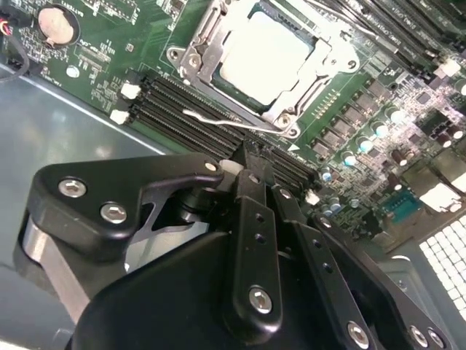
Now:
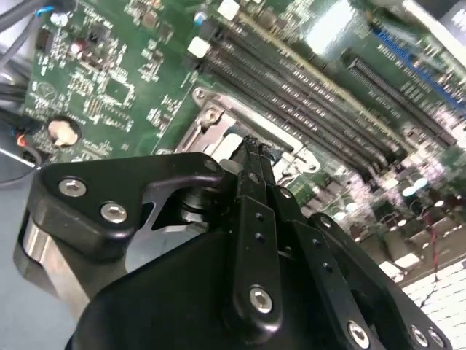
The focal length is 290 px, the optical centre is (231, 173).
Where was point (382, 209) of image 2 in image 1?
[432, 123]
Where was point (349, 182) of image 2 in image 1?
[394, 85]
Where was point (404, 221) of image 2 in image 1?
[460, 133]
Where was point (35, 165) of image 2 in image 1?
[19, 72]
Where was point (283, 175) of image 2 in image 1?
[317, 76]
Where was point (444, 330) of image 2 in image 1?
out of view
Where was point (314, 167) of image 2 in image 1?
[354, 64]
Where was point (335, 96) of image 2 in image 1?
out of view
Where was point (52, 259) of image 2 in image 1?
on the gripper
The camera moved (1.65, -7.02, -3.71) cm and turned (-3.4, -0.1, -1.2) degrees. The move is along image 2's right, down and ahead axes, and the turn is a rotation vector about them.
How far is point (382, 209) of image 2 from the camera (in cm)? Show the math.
Match in image 1: (432, 123)
Lens distortion: small
With the camera's turn undone = (432, 123) rotated by (3.4, 0.1, 1.2) degrees = (436, 109)
Parallax in y = 109 − 209 = -100 px
Pixels from centre = 109 − 173 = -64 px
Depth = (focal length × move down − pixels from centre × move ahead) / parallax = (290 × (-7.02) − (-64) × (-3.71)) / (-100) = (-2035.8 − 237.44) / (-100) = -2273.24 / (-100) = 22.7 cm
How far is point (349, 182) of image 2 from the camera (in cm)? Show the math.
Match in image 1: (394, 85)
Lens distortion: small
With the camera's turn undone = (394, 85) rotated by (3.4, 0.1, 1.2) degrees = (400, 69)
Parallax in y = 69 − 182 = -113 px
Pixels from centre = 69 − 173 = -104 px
Depth = (focal length × move down − pixels from centre × move ahead) / parallax = (290 × (-7.02) − (-104) × (-3.71)) / (-113) = (-2035.8 − 385.84) / (-113) = -2421.64 / (-113) = 21.4 cm
